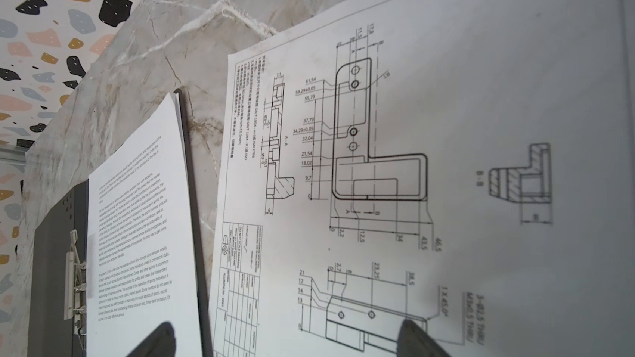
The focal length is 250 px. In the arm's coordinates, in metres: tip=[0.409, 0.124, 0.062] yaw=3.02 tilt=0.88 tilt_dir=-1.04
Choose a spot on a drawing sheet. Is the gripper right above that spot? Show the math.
Drawing sheet: at (438, 163)
Where the gripper would land: (335, 308)
Error right in the picture ≈ 0.053 m
Error up in the picture ≈ 0.063 m
Picture right, in the arm's axes = (cos(yaw), sin(yaw)) = (cos(3.02), sin(3.02)) = (-0.993, 0.121)
Picture up, in the arm's axes = (-sin(yaw), cos(yaw)) = (-0.121, -0.993)
Move = error right × picture right + error up × picture up = 0.053 × (-0.993, 0.121) + 0.063 × (-0.121, -0.993) = (-0.060, -0.056) m
Target = tip + move = (0.409, 0.124) + (-0.060, -0.056) = (0.349, 0.068) m
Distance to move = √((-0.060)² + (-0.056)²) = 0.082 m
Lined up (within 0.02 m)? 0.082 ≥ 0.02, so no
